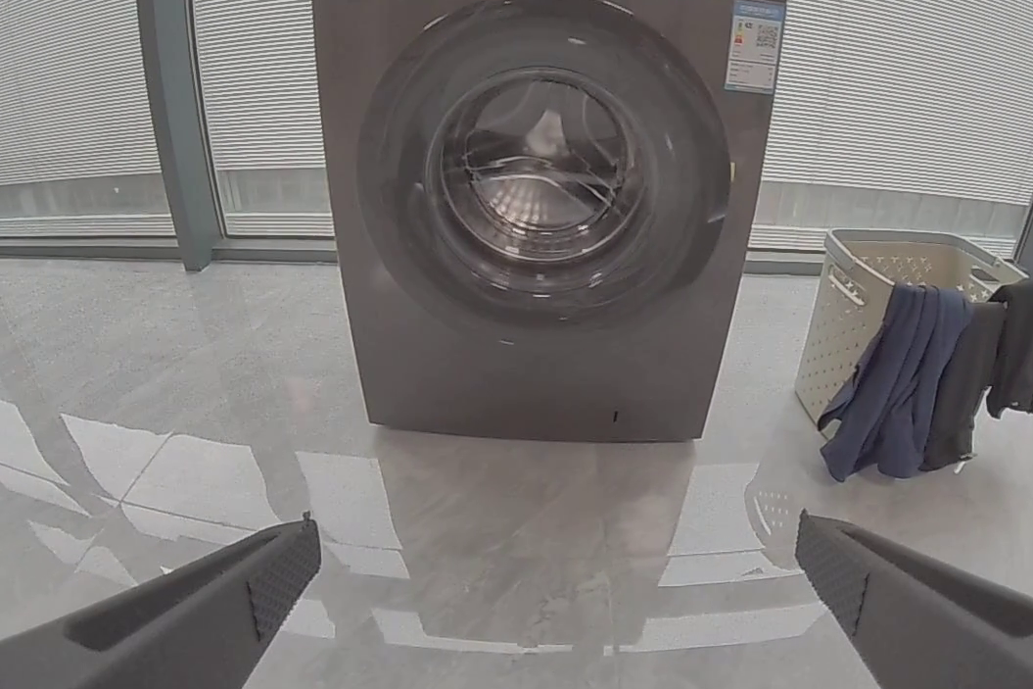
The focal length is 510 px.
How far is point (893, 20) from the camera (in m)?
1.220
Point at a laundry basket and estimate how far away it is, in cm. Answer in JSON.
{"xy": [858, 305], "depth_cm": 75.3}
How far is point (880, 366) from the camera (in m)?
0.684
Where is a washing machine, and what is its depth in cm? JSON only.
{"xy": [544, 65], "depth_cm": 58.6}
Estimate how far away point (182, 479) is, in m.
0.713
